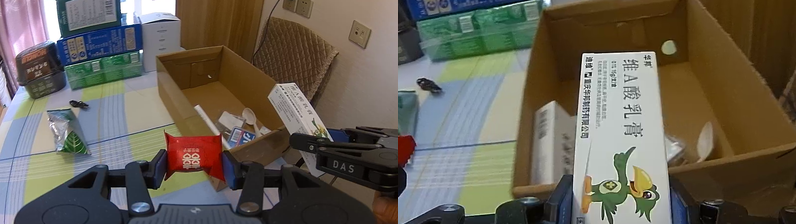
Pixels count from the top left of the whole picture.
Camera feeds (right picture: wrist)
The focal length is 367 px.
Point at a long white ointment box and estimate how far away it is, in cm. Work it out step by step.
Location: (621, 131)
Endpoints: (573, 170), (667, 168)
Size in the image = √((667 − 573)² + (170 − 168)²) = 94 px
True size ≈ 3.5 cm
Depth = focal length × true size ÷ size in the image = 367 × 3.5 ÷ 94 = 13.7 cm
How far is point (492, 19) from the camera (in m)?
0.634
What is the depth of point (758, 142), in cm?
33.0
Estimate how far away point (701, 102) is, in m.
0.498
